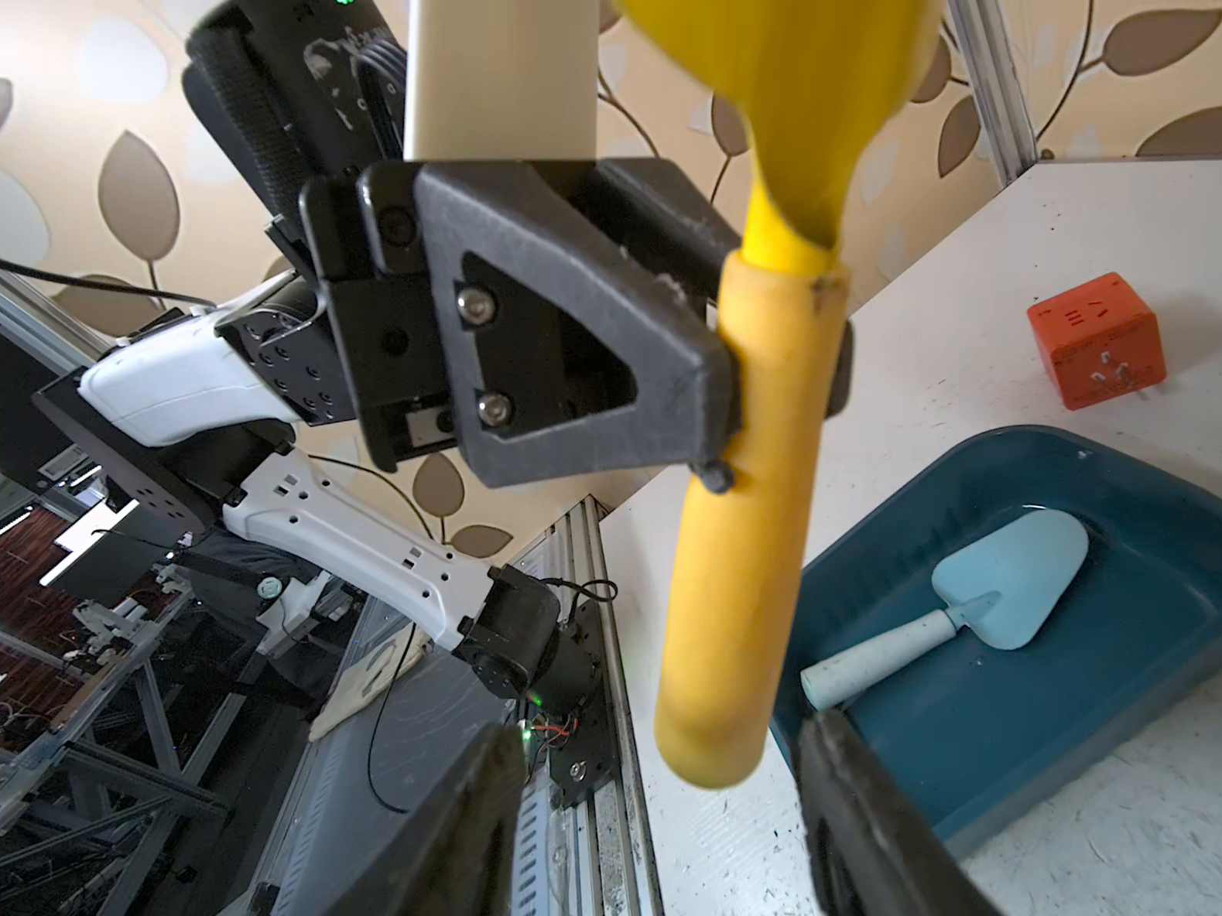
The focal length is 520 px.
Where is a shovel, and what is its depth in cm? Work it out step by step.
Location: (1001, 585)
Edge pixels: (807, 697), (1087, 546)
Apparent size = sqrt((1087 - 807)**2 + (697 - 546)**2) = 318 px
True size ~ 18.9 cm
Distance = focal length * true size / apparent size = 520 * 18.9 / 318 = 30.9 cm
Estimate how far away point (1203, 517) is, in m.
0.253
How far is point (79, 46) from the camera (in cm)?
49.8
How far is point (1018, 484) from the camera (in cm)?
34.6
